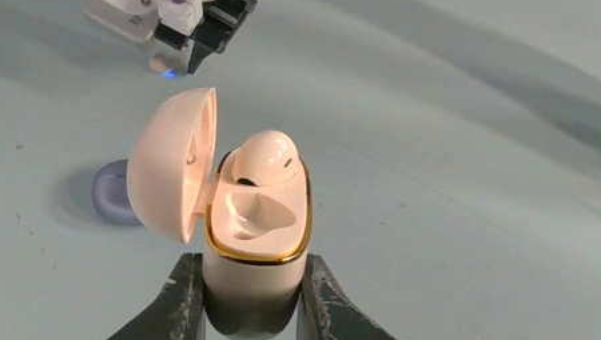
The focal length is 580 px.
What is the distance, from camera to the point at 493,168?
1.677 feet

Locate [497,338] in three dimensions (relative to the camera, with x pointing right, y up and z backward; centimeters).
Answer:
(14.3, -12.3, -42.1)

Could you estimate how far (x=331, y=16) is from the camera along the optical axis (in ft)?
1.857

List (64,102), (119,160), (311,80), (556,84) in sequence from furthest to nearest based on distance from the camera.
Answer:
(556,84) > (311,80) > (64,102) > (119,160)

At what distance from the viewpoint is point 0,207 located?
378mm

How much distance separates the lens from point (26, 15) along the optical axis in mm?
473

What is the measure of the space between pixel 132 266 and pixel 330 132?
0.199m

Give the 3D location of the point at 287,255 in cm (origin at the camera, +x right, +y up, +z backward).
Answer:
(-0.3, -1.7, -11.6)

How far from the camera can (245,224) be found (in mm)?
123

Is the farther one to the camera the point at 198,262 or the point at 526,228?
the point at 526,228

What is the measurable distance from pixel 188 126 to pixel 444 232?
0.373m

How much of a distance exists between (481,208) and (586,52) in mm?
268

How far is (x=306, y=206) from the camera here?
5.02 inches

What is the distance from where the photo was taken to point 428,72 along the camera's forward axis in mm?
555

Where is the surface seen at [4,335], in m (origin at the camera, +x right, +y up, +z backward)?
(-0.181, -0.101, -0.335)

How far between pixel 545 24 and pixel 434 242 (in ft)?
1.070

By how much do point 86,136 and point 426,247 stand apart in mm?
273

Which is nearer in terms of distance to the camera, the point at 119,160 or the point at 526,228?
the point at 119,160

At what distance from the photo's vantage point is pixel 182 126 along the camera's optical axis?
0.385ft

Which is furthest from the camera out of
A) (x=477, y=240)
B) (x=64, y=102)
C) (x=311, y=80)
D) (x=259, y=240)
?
(x=311, y=80)

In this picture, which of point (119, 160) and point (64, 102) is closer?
point (119, 160)

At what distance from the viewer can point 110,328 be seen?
13.91 inches

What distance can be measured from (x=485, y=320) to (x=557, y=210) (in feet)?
0.448
